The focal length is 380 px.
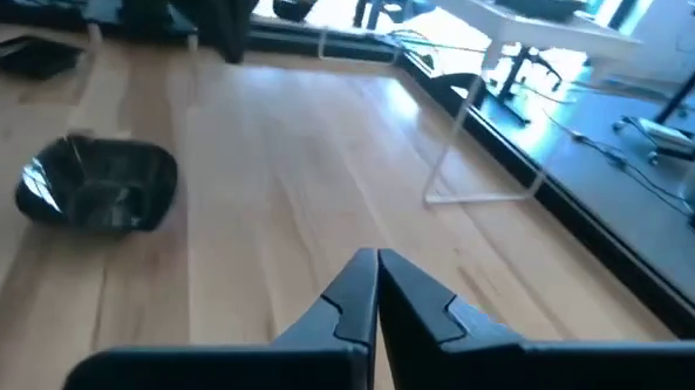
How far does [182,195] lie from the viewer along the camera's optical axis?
0.887 feet

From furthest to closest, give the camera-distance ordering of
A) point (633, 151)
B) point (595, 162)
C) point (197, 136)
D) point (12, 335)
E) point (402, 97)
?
1. point (633, 151)
2. point (595, 162)
3. point (402, 97)
4. point (197, 136)
5. point (12, 335)

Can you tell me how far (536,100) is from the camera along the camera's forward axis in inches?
134.02

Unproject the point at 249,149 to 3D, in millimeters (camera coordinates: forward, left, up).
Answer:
(335, 87, 41)

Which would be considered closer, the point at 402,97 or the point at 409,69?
the point at 402,97

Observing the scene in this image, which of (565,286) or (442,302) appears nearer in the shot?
(442,302)

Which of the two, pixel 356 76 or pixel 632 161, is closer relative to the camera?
pixel 356 76

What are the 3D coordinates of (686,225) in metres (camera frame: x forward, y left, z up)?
(2.214, -1.989, -0.178)

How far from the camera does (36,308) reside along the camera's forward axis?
0.603 ft

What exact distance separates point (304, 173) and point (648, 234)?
241.4 centimetres

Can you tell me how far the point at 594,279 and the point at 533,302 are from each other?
76 mm

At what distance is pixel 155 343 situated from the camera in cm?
18.4

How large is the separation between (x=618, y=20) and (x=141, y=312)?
4.373 m

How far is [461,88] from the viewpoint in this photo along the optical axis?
0.525m

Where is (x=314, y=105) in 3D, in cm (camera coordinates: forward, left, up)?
(43.2, 3.7, 10.1)

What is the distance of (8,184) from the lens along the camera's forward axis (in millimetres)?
242

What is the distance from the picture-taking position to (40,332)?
0.578 feet

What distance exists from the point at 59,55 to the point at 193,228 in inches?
10.65

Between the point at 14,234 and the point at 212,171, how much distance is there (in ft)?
0.416

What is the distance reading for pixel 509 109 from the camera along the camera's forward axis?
306.9 centimetres

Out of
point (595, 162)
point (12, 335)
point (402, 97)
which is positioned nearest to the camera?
point (12, 335)

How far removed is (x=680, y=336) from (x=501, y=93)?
3.417m

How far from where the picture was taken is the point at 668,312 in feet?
0.900
